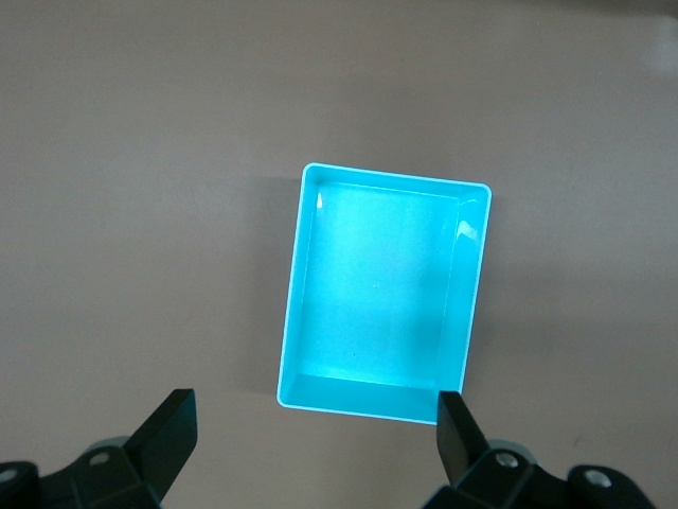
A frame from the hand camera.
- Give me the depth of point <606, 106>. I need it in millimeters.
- 614 mm
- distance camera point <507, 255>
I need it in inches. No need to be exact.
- 25 in
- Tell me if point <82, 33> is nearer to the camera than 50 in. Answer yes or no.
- yes
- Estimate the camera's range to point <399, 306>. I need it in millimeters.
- 636 mm
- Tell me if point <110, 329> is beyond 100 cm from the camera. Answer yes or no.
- no
